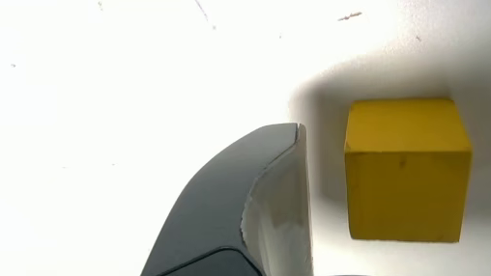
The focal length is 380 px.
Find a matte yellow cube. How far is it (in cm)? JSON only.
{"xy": [408, 150], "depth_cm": 12.3}
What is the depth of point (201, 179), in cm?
9.3
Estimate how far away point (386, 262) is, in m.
0.206
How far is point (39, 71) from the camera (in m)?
0.174
